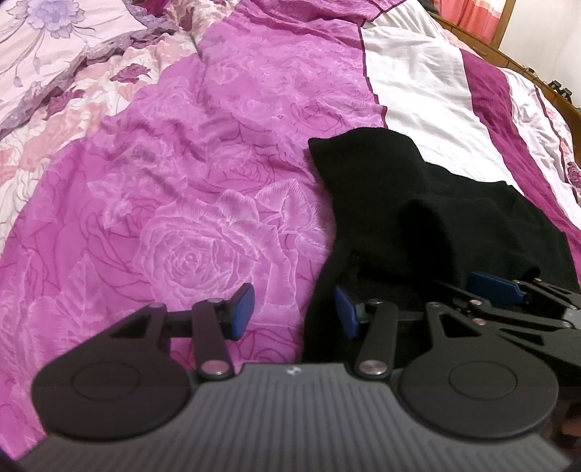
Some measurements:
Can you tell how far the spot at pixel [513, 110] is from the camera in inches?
Its depth is about 21 inches.
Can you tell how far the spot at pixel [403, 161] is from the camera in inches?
Its depth is about 9 inches.
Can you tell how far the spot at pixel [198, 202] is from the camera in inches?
Its depth is about 9 inches.
